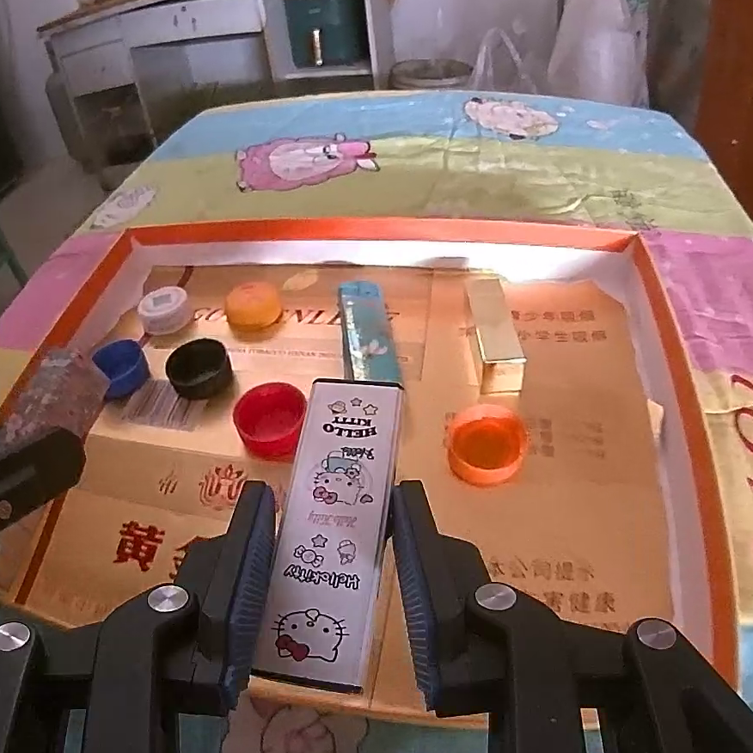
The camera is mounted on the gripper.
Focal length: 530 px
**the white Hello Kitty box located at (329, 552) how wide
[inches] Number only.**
0.9

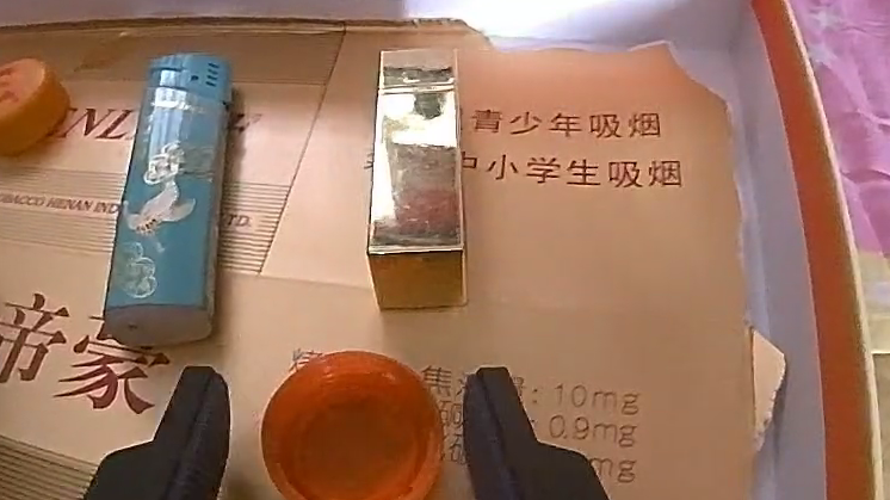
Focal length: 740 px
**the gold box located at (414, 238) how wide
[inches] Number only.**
0.7

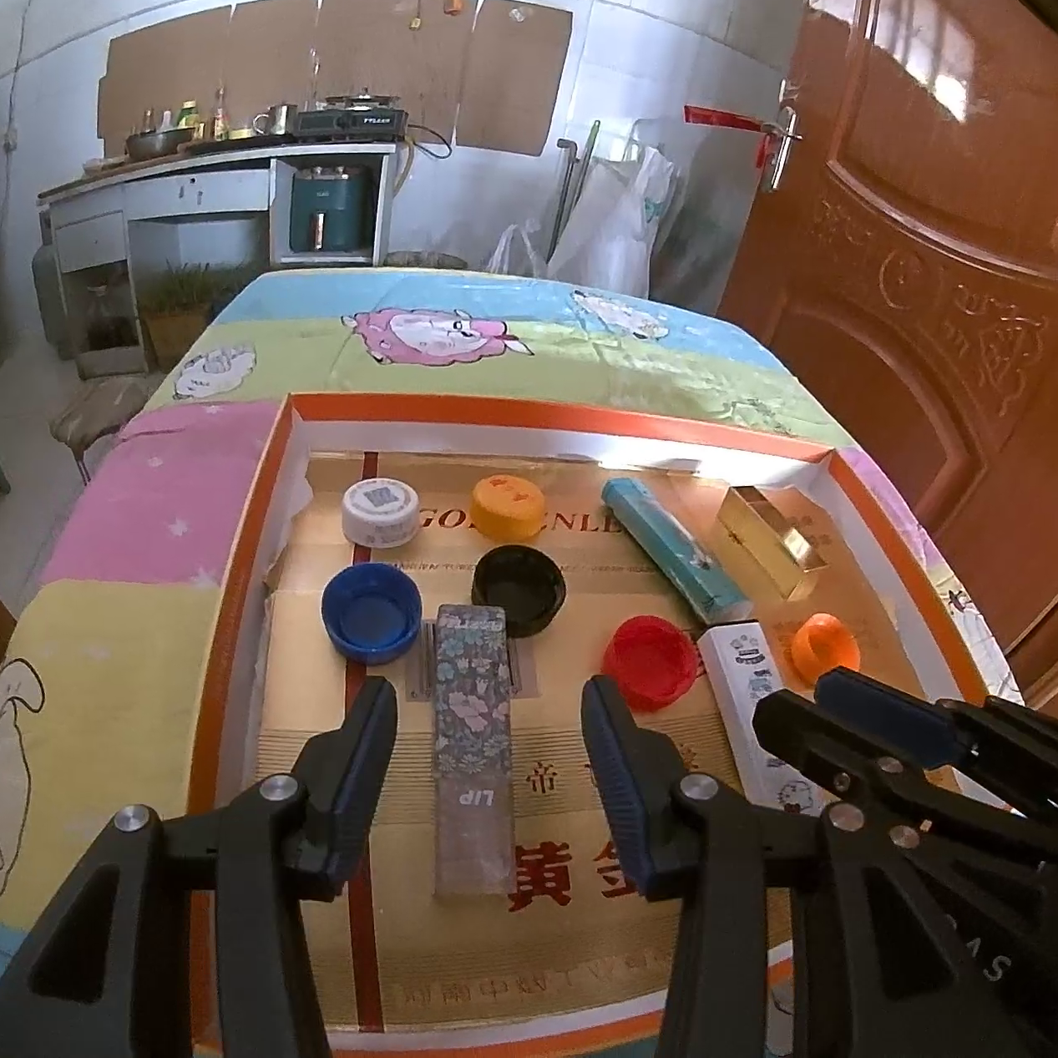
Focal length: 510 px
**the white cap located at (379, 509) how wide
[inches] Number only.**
1.1

